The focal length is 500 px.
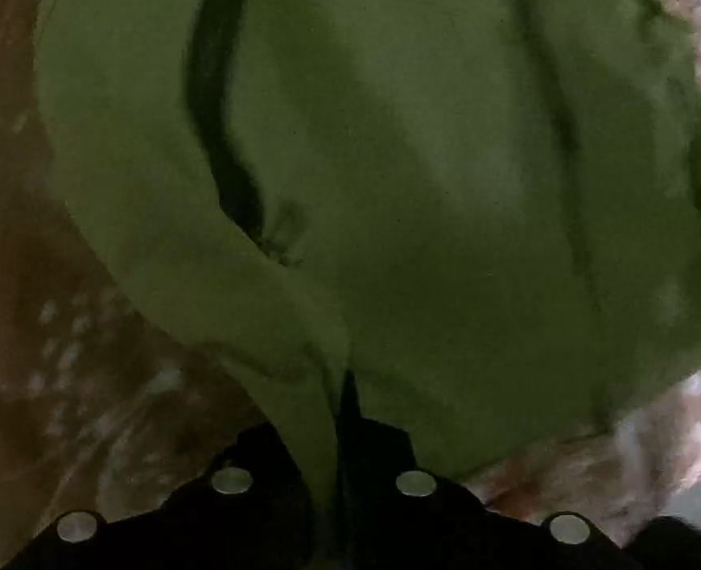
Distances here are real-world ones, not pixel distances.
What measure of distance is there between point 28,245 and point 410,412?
14.6 centimetres

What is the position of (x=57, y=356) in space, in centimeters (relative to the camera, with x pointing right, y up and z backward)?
(-10.2, -2.6, -14.9)

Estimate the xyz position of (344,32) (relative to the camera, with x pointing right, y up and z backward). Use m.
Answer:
(-0.001, 0.086, -0.151)

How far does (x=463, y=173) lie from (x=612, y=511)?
29.2cm

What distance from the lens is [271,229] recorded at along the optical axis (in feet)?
0.459

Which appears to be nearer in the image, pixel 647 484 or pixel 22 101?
pixel 22 101

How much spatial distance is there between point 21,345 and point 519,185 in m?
0.199

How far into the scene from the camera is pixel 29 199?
5.81 inches

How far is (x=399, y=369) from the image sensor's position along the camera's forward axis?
159 millimetres

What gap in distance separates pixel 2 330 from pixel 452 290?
0.162 m

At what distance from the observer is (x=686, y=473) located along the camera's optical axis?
402 mm

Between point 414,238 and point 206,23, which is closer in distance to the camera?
point 206,23

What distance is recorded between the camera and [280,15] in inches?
5.60

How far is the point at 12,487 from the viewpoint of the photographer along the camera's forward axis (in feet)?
0.444

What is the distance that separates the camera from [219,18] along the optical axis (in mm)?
131

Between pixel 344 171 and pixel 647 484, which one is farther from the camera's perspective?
pixel 647 484

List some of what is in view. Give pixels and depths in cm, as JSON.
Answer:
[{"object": "large olive-green garment", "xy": [394, 99], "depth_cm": 15.8}]

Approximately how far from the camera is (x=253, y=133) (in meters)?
0.138
